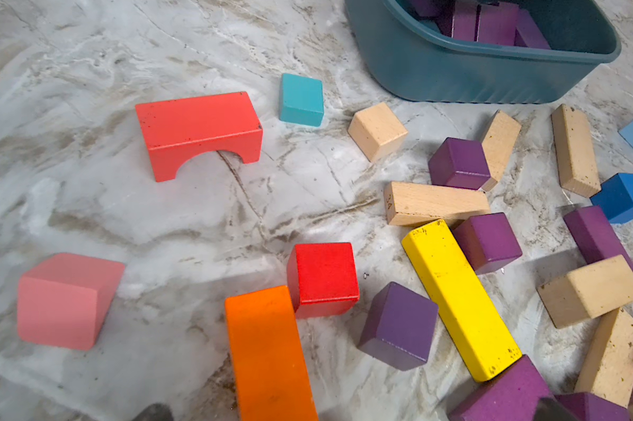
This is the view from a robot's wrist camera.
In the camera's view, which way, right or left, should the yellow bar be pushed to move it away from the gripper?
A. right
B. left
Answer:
A
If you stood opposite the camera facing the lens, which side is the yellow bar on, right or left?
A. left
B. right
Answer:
A
